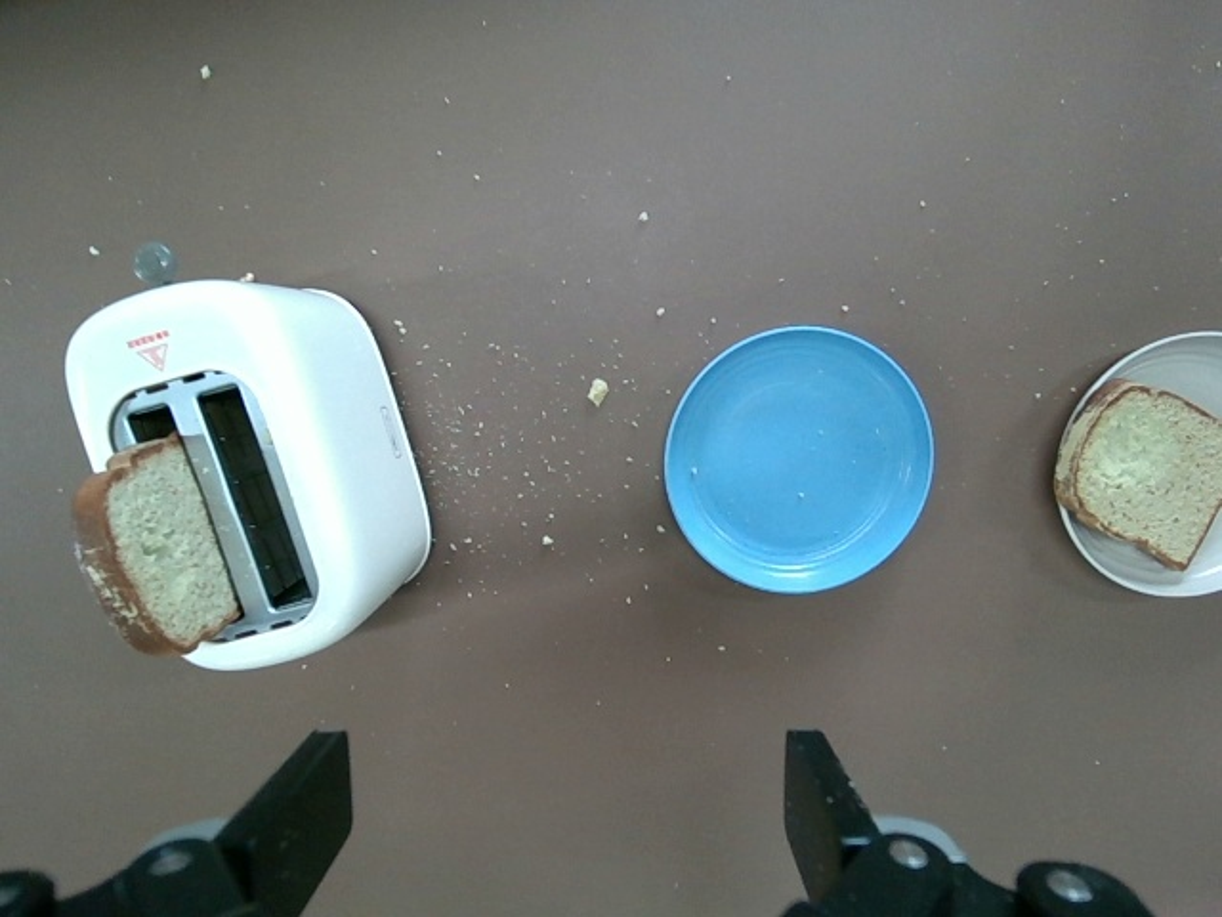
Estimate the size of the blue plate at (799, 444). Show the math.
Actual size ≈ 19.7 cm
Opposite edges: (665, 460), (932, 460)
Size in the image = 932 - 665 = 267 px
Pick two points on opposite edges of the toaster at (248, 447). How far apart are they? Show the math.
Actual size ≈ 21.6 cm
Opposite edges: (193, 281), (316, 651)
Size in the image = √((316 - 193)² + (651 - 281)²) = 390 px
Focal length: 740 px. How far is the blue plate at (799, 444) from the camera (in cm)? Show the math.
Depth = focal length · actual size / size in the image = 740 · 19.7 / 267 = 54.6 cm
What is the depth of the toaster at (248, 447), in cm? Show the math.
Depth = focal length · actual size / size in the image = 740 · 21.6 / 390 = 41.0 cm
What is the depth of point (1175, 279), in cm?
54.2
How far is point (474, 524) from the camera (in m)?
0.575
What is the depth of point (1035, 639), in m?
0.586
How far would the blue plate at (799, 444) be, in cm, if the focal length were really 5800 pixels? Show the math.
Depth = focal length · actual size / size in the image = 5800 · 19.7 / 267 = 427.9 cm
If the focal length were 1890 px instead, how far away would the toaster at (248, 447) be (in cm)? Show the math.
Depth = focal length · actual size / size in the image = 1890 · 21.6 / 390 = 104.7 cm
